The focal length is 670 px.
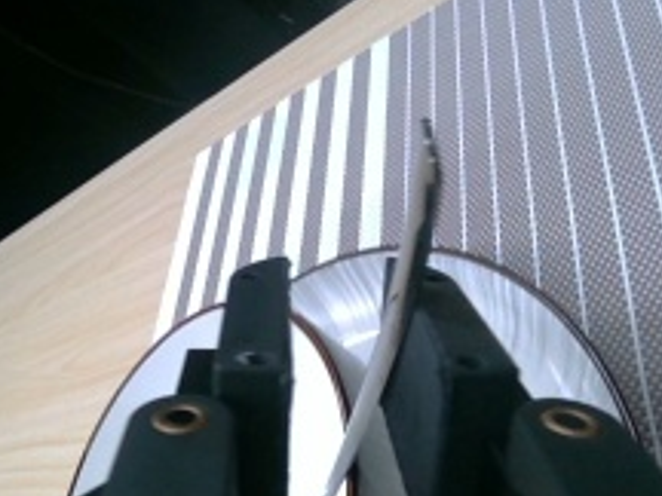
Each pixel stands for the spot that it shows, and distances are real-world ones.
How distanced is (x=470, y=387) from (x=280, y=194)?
26.9cm

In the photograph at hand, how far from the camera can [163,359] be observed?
0.20 m

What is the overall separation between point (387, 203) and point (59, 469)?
0.23 m

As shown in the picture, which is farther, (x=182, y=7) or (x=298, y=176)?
(x=182, y=7)

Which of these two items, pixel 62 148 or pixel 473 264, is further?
pixel 62 148

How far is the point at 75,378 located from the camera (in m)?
0.40

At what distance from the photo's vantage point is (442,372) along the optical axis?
3.08 inches

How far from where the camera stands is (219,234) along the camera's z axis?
1.186ft

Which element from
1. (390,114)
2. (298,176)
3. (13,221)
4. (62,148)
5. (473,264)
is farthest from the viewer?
(62,148)

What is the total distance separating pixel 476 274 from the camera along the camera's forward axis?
194mm

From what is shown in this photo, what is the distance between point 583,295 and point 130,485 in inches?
6.81

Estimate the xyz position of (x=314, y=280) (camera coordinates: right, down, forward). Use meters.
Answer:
(-0.007, 0.011, 0.233)

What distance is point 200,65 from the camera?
1.53 metres

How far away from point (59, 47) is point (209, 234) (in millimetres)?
1280

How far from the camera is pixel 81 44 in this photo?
4.705 feet

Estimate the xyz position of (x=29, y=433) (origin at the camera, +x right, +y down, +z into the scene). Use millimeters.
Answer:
(-190, 116, 399)

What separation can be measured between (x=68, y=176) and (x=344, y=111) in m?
1.35

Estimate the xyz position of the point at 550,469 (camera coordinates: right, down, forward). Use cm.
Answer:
(2.0, 2.1, 6.3)

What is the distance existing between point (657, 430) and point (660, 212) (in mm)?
64

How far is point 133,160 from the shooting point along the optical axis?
0.49 m

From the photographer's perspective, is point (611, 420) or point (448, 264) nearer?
point (611, 420)

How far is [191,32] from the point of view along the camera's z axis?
1.48 m

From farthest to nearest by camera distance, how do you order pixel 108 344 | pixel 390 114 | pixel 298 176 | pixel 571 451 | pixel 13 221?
pixel 13 221, pixel 108 344, pixel 298 176, pixel 390 114, pixel 571 451
